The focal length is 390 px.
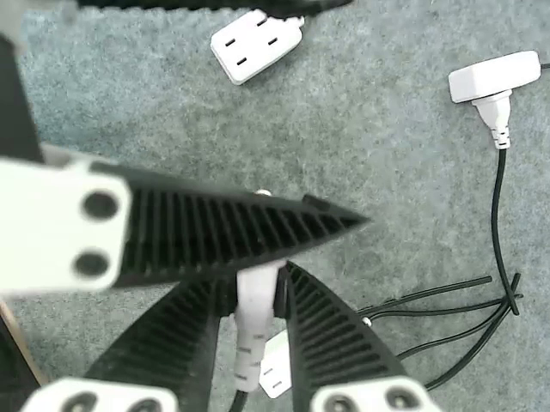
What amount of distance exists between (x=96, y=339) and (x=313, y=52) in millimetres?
236

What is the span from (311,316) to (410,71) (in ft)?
0.699

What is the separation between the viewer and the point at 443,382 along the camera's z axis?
30.2 cm

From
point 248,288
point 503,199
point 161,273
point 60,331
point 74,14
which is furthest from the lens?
point 503,199

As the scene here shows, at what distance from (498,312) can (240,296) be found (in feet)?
0.839

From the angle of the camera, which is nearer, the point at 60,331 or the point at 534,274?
the point at 60,331

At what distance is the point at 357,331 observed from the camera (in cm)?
9.6

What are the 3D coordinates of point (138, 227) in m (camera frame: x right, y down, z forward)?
(-0.027, 0.004, 0.072)

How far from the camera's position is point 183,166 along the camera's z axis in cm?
24.8

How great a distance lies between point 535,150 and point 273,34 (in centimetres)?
20.8

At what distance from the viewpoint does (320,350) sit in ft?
0.300

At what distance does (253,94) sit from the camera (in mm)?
248

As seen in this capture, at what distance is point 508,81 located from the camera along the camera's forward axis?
243 millimetres

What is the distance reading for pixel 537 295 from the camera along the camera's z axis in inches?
11.99

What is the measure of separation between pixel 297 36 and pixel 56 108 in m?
0.150

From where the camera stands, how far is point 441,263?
0.287m

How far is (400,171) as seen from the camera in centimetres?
27.1

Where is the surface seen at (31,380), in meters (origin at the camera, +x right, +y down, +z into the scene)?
(-0.166, 0.114, 0.253)

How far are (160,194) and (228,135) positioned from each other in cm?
18.1

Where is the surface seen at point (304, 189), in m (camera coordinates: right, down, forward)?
(0.014, -0.012, 0.262)

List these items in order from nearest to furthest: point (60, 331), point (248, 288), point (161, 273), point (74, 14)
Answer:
point (161, 273) < point (248, 288) < point (74, 14) < point (60, 331)

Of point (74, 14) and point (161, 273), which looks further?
point (74, 14)

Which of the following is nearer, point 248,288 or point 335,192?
point 248,288
